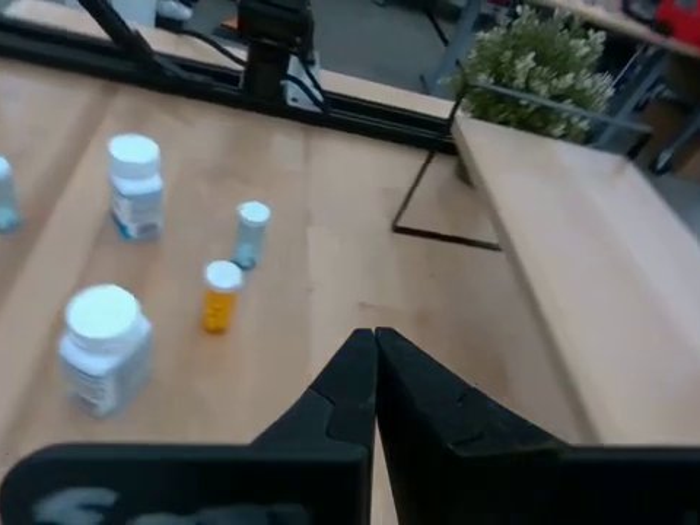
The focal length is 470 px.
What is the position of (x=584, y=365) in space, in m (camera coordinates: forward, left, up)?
(0.265, -0.128, -0.056)

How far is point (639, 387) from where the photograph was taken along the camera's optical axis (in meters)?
0.266

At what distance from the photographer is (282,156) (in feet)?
1.889

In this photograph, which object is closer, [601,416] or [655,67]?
[601,416]

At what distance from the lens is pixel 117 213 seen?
398 mm

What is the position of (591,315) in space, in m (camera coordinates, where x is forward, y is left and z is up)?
(0.297, -0.148, -0.033)

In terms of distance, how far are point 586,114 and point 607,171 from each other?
0.101 m

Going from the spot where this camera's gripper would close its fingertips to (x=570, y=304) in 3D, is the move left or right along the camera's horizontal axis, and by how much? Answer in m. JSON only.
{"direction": "right", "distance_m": 0.131}

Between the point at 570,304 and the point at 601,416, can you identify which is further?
the point at 570,304

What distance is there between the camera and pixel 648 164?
3.277m

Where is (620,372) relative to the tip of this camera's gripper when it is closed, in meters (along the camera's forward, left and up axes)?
(0.160, -0.146, -0.042)

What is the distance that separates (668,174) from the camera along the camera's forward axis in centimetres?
326.1

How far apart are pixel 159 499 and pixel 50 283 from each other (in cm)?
39.4

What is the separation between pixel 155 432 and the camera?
0.309 metres

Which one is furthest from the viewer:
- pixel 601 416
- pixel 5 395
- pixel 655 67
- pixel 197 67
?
pixel 655 67

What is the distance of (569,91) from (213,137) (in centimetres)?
40.3

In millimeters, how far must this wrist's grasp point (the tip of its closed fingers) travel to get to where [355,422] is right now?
47

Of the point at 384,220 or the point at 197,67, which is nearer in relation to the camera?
the point at 384,220

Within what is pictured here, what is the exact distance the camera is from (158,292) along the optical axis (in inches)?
15.16

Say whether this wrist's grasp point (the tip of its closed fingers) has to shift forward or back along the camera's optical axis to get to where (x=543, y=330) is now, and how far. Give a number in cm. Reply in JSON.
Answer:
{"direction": "forward", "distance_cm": 16.9}

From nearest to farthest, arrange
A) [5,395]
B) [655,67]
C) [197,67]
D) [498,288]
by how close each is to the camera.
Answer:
[5,395]
[498,288]
[197,67]
[655,67]

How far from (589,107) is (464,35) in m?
2.548

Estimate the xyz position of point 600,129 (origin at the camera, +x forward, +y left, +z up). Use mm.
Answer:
(539, -277, 149)

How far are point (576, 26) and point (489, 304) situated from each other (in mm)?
326

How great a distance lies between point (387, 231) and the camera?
1.758ft

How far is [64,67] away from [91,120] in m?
0.111

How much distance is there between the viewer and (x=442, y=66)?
2970 millimetres
